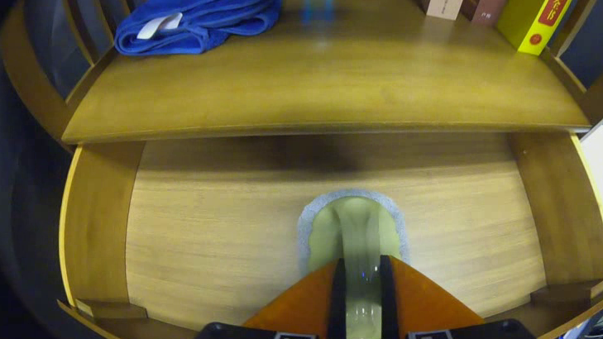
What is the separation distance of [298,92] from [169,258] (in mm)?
239

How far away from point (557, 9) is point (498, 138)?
0.212 metres

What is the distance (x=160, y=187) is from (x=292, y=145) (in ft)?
0.561

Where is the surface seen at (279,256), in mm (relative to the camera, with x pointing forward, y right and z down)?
(248, -24, 96)

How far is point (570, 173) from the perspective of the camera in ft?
0.532

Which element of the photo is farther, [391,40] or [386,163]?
[386,163]

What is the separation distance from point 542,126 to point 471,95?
0.232ft

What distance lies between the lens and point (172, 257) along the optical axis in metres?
0.257

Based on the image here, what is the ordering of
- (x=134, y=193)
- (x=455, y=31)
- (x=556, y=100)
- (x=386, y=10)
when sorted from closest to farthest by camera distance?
1. (x=556, y=100)
2. (x=455, y=31)
3. (x=386, y=10)
4. (x=134, y=193)

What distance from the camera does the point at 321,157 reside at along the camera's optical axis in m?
0.291

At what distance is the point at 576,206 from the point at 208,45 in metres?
0.390

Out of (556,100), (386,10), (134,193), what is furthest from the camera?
(134,193)

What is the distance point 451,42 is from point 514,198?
217 millimetres

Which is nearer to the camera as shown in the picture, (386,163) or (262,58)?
(262,58)

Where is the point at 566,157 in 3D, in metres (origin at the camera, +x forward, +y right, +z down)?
(0.167, 0.252, -0.010)

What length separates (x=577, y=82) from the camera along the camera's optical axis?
0.484 feet

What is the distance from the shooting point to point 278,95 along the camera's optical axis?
7.06 inches

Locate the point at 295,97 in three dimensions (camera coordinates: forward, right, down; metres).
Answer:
(0.177, -0.005, -0.056)

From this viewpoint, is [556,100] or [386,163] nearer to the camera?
[556,100]

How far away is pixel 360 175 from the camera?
0.277 metres

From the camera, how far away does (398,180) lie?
0.270 metres

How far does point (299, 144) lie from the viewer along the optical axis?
0.301 meters

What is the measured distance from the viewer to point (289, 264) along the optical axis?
244mm
